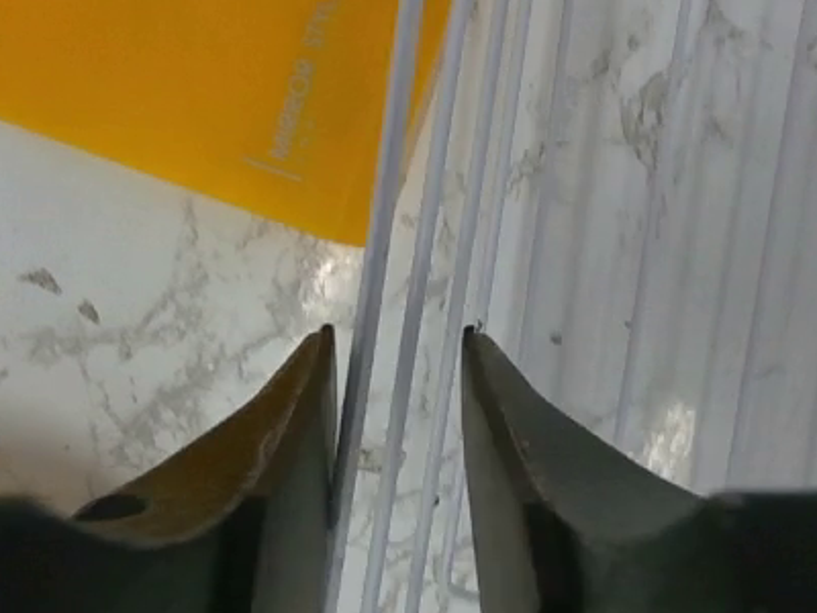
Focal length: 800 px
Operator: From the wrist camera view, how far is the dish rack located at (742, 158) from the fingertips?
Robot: It's 13.7 cm.
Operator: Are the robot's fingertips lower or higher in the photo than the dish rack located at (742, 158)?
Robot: In the photo, the robot's fingertips appear lower than the dish rack located at (742, 158).
